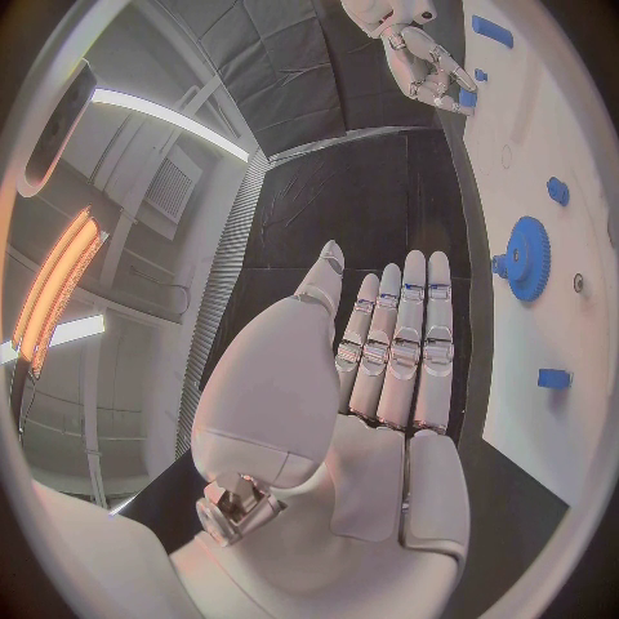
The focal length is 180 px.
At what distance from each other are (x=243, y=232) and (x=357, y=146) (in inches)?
38.08

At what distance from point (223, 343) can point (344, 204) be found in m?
1.005

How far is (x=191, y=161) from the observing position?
1431mm

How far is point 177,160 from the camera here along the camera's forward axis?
4.178ft

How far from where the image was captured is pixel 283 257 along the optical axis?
3.256 ft

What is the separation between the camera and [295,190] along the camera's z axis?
106.7 centimetres

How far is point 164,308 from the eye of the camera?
137.9 cm

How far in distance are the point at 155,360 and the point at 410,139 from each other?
2.361 m

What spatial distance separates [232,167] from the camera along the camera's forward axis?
171.2 centimetres

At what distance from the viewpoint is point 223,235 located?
1434 millimetres

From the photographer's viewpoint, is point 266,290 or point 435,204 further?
point 266,290

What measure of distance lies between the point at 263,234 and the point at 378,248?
0.770 m

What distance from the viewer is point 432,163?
25.11 inches

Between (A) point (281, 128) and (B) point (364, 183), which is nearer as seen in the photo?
(B) point (364, 183)

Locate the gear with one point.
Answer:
[526,257]

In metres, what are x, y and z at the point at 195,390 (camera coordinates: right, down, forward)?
(-0.904, 0.491, 1.137)

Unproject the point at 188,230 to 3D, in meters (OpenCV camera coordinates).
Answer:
(-1.321, -0.699, 1.546)

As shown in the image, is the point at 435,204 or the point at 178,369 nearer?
the point at 435,204
